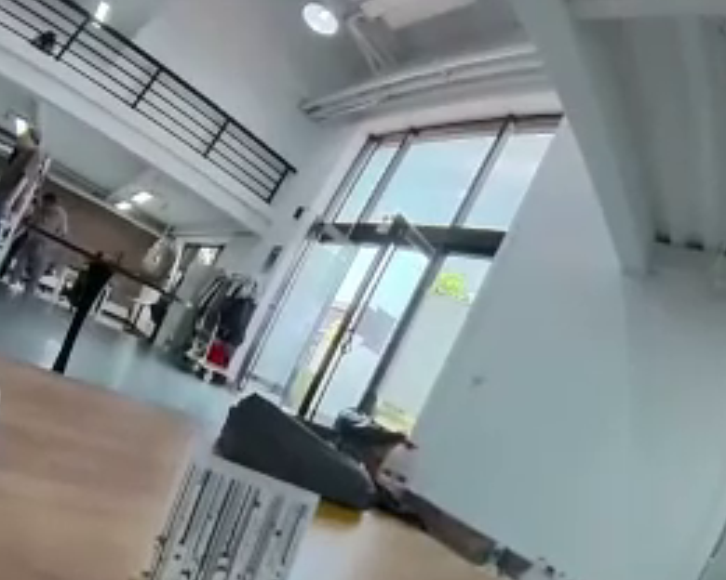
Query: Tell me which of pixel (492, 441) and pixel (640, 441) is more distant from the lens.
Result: Pixel (492, 441).
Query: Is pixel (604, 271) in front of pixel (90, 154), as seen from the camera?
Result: Yes.
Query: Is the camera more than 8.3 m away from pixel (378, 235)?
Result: No.
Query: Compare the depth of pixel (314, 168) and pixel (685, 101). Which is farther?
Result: Pixel (314, 168).
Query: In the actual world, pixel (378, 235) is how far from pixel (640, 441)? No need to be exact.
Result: 3.8 m.
